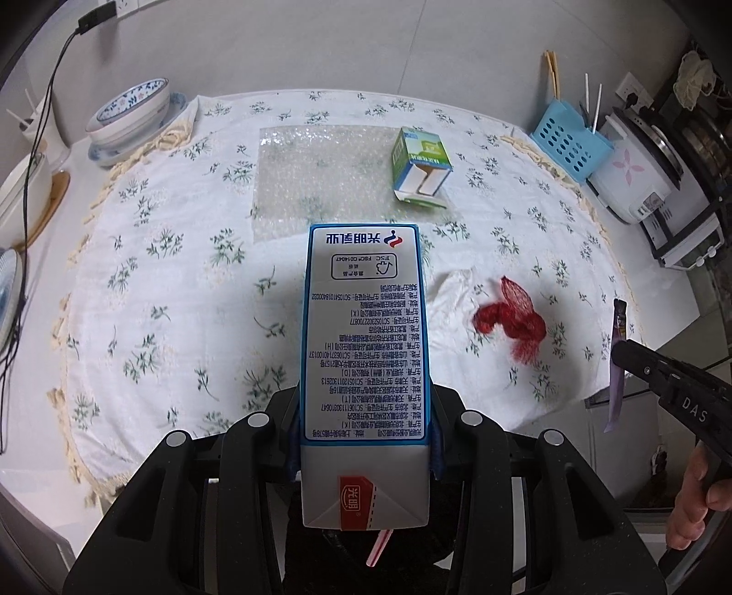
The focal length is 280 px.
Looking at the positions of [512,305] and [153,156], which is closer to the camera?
[512,305]

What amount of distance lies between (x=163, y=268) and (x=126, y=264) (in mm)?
57

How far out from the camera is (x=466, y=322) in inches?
10.18

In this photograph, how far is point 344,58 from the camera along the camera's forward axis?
0.350 metres

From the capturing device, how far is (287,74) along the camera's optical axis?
360mm

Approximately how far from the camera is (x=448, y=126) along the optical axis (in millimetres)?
413

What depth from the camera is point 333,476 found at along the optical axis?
7.5cm

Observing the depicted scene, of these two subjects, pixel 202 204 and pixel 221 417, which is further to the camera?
pixel 202 204

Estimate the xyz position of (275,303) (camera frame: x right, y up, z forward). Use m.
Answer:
(-0.077, -0.002, 0.238)

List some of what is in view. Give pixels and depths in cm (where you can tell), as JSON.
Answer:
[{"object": "red-striped straw", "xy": [379, 545]}, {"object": "green-and-white small box", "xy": [421, 165], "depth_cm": 26.6}, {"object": "tabletop", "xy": [151, 256], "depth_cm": 23.3}, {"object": "patterned bowls", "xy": [131, 115]}, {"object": "blue-and-white milk carton", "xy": [364, 330], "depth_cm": 9.1}, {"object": "red mesh net", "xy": [510, 323]}]

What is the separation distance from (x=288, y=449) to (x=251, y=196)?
282 millimetres

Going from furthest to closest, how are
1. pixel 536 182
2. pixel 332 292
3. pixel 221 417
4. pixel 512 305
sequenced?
pixel 536 182
pixel 512 305
pixel 221 417
pixel 332 292

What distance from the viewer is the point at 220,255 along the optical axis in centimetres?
24.6

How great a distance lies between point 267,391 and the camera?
20.8 cm

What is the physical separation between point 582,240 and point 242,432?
1.692 feet

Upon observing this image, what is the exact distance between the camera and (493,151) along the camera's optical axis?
0.405 meters

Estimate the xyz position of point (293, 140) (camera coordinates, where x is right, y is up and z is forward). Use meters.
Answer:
(-0.093, 0.216, 0.328)

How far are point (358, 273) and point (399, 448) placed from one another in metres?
0.060
